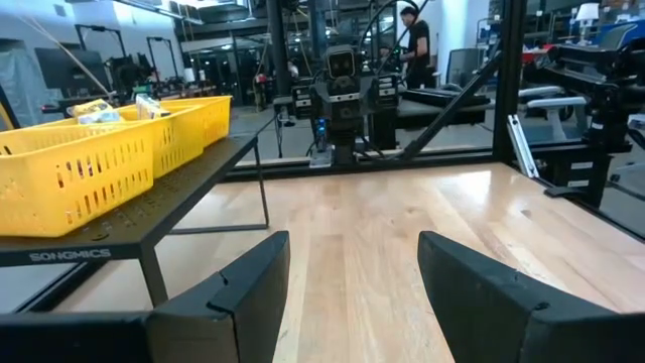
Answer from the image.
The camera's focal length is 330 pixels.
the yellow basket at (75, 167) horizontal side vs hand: left
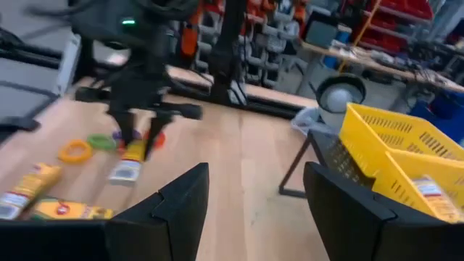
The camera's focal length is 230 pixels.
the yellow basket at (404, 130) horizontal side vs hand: right
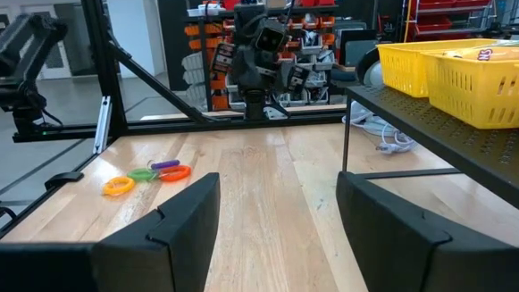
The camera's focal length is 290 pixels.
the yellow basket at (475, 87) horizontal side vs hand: right
